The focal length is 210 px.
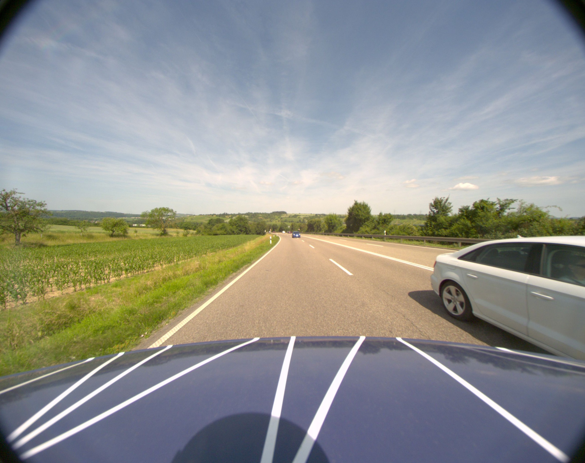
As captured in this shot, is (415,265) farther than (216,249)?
No

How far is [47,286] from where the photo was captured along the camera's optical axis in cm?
793

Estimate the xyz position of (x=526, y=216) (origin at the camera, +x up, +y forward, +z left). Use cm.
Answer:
(122, 1412, -1598)

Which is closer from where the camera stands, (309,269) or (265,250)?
(309,269)

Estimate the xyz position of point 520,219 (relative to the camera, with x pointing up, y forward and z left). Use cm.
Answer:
(100, 1408, -1555)

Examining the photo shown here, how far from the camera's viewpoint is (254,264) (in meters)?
10.8

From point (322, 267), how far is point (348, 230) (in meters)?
43.6

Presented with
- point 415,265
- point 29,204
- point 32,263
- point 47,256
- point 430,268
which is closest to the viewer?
point 430,268

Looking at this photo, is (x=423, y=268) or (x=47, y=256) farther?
(x=47, y=256)

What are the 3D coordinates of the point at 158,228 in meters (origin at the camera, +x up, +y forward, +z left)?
(2.09, 77.30, 50.72)

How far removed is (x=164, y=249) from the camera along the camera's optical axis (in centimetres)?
2372

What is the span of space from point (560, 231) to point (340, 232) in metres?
44.5

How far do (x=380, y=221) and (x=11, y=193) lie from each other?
4735cm

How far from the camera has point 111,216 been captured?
5560 centimetres

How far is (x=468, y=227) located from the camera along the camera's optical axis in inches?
670

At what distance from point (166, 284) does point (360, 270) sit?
7.31 m

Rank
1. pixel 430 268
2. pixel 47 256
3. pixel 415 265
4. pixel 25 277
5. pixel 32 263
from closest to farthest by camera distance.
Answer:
pixel 430 268 → pixel 415 265 → pixel 25 277 → pixel 32 263 → pixel 47 256

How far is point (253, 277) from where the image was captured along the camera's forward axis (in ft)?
25.0

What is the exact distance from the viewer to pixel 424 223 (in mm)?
23091

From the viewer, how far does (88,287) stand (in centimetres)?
836

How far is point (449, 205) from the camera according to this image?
2164cm

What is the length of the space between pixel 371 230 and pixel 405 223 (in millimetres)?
10467

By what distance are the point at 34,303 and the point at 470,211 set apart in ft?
88.6
